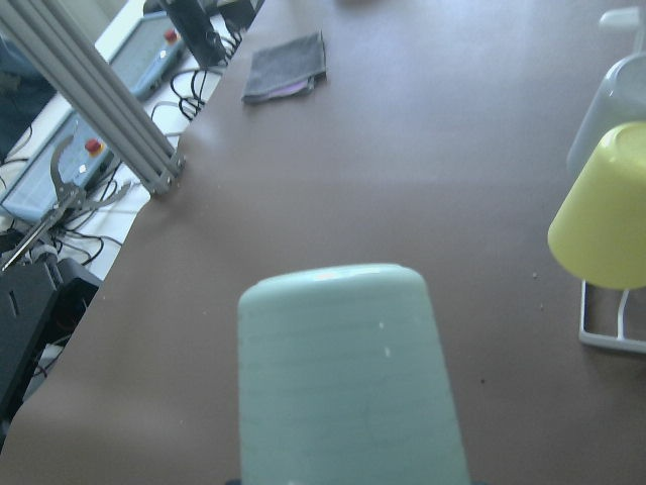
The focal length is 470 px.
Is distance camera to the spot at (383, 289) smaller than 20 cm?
yes
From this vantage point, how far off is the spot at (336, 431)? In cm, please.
about 9.8 cm
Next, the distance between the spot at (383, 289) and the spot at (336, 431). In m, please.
about 0.032 m
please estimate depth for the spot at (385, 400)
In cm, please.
about 10.3 cm
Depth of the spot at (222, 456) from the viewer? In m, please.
about 0.457 m
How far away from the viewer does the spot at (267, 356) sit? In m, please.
about 0.158 m
